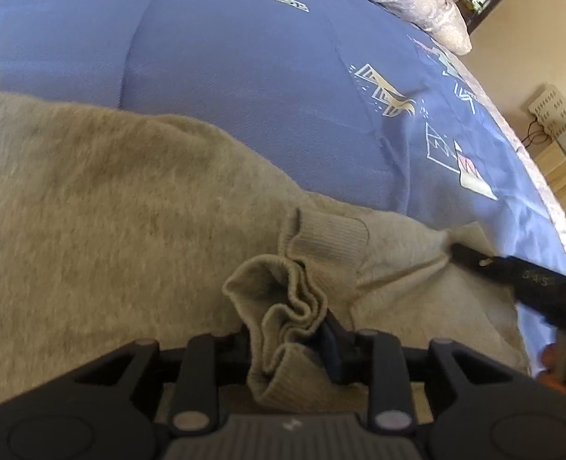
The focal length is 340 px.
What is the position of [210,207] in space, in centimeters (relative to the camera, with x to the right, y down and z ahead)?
(-3.7, -1.1, 17.3)

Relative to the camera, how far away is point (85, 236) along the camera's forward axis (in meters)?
0.138

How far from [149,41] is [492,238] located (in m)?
0.422

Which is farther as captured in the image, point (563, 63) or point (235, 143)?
point (563, 63)

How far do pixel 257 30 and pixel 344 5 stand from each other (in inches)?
15.71

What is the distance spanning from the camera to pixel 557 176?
1011 mm

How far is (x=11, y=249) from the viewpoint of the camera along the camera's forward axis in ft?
0.381

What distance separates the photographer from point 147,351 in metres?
0.089

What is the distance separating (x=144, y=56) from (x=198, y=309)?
0.232 meters

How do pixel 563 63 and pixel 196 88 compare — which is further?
pixel 563 63

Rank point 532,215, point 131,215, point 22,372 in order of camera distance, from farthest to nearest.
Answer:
point 532,215
point 131,215
point 22,372

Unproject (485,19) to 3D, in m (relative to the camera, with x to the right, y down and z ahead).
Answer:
(1.336, -1.420, 1.679)

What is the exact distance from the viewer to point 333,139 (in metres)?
0.305

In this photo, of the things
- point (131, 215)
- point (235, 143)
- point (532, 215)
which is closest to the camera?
point (131, 215)

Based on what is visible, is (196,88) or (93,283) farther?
(196,88)

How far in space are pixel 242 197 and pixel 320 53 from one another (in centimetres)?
32.5

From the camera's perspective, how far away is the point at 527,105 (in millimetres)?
1431

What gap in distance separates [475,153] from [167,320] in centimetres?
51.4

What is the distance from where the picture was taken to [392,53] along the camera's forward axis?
572 mm

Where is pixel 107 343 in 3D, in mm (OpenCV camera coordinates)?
(-72, 46, 122)

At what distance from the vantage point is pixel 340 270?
0.539 feet

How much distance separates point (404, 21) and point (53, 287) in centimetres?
107.1

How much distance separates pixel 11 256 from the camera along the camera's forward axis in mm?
115
